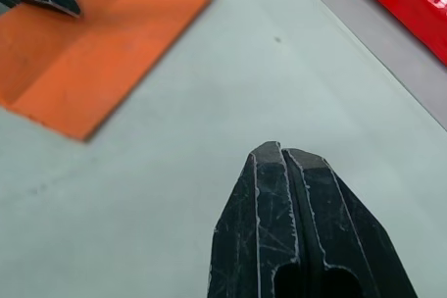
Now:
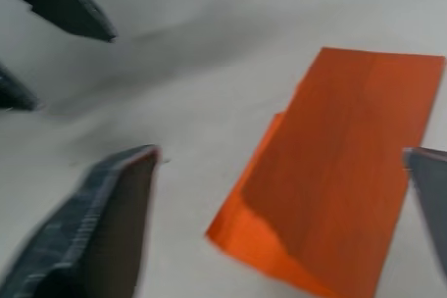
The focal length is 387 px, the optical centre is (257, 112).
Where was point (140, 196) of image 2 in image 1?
on the gripper
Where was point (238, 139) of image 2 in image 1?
out of view
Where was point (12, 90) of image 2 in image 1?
out of view
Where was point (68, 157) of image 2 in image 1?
out of view
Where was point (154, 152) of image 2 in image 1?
on the gripper
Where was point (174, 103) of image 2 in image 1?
out of view
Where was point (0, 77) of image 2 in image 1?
out of view
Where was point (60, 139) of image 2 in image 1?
out of view
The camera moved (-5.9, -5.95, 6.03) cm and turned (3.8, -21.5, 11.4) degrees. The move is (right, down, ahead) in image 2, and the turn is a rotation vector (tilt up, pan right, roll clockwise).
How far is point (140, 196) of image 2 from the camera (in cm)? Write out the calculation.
Same point in image 1: it moves with the camera, so can't triangulate
Depth by eye ≈ 8.9 cm
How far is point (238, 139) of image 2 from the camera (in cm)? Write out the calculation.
Same point in image 1: out of view, so can't triangulate
Depth by eye ≈ 18.7 cm
